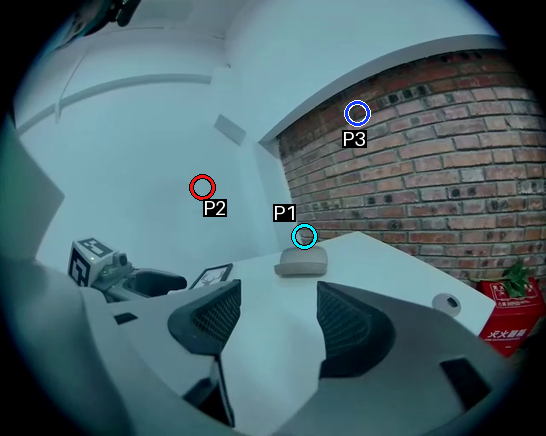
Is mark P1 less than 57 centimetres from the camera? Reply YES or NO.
NO
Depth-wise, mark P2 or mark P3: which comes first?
Mark P3
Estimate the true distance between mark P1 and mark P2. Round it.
74 centimetres
